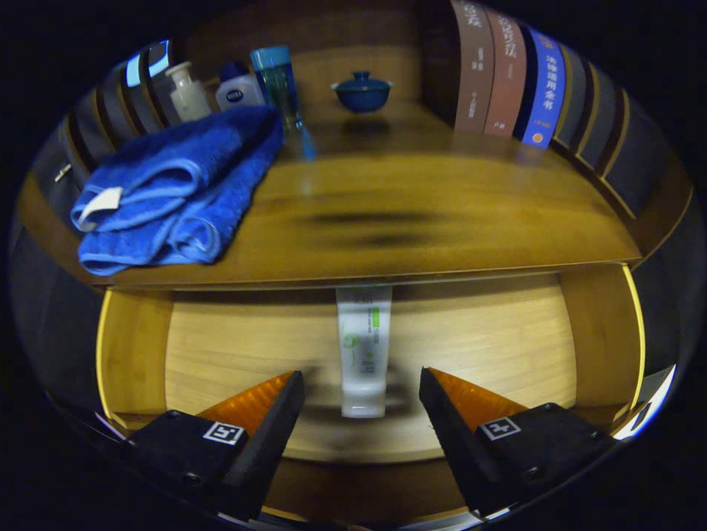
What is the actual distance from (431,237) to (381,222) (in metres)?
0.029

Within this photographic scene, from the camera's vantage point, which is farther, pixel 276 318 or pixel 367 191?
pixel 276 318

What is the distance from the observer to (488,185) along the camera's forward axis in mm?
145

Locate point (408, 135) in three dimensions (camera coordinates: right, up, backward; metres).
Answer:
(0.051, 0.143, -0.195)

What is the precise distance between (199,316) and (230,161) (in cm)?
21.4

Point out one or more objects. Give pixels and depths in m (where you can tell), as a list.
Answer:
- lidded blue bowl (362,91)
- wooden drawer (473,346): 0.199 m
- clear blue bottle (277,82)
- folded blue towel (175,195): 0.111 m
- blue cap (232,71)
- countertop (414,214): 0.133 m

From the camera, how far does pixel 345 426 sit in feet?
0.577

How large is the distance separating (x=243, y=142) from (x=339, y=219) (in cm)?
10.1

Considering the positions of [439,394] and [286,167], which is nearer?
[439,394]

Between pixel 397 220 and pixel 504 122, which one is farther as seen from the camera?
pixel 504 122

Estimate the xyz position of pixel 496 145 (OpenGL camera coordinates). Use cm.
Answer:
(14.1, 14.0, -18.2)

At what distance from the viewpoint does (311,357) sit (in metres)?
0.214

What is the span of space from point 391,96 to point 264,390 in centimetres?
42.0

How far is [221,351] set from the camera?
0.221m

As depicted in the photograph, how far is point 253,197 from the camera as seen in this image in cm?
16.0

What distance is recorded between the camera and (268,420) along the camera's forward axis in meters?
0.075

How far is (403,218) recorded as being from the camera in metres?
0.132

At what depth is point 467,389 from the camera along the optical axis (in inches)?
3.76
